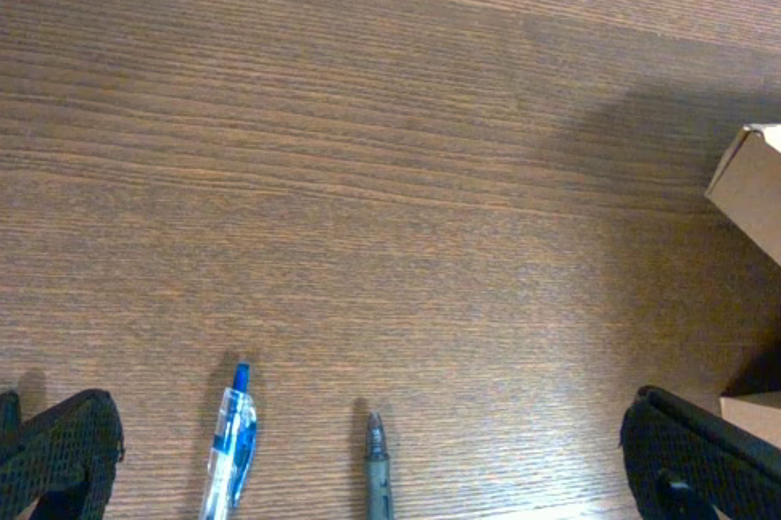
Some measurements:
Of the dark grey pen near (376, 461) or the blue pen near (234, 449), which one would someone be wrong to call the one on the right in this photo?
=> the blue pen
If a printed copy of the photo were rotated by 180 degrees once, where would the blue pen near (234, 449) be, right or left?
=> right
